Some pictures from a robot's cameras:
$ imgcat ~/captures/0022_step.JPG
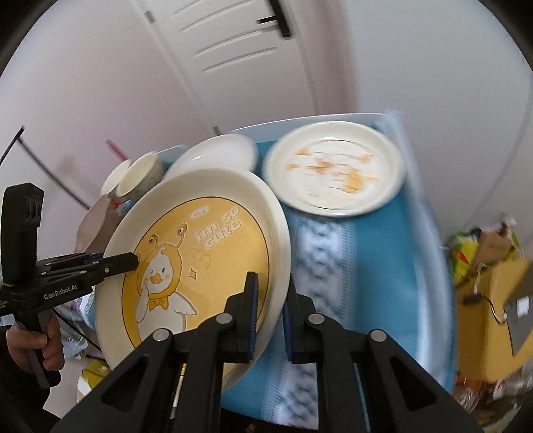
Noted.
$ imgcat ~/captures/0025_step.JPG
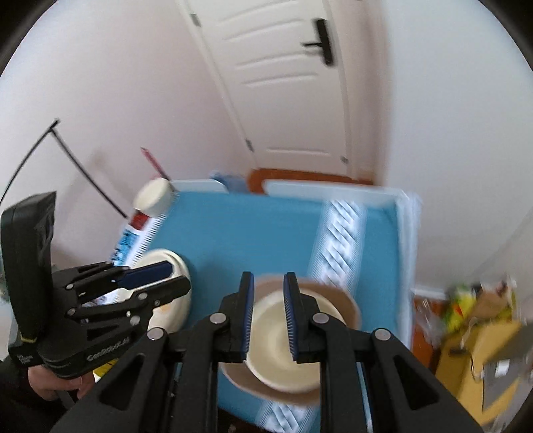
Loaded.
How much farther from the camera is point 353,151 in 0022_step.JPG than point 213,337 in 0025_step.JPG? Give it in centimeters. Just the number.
17.2
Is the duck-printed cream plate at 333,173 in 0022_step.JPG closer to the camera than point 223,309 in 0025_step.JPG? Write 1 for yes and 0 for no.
0
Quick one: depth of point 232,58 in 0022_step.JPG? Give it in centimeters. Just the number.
79.4
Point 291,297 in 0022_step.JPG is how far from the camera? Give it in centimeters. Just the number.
9.4
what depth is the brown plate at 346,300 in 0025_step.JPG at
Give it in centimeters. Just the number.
18.8
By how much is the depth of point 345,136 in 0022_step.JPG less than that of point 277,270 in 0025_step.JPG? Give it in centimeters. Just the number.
4.7
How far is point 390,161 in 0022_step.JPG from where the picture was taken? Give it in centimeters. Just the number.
20.3
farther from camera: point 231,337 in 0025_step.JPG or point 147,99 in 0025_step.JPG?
point 147,99 in 0025_step.JPG
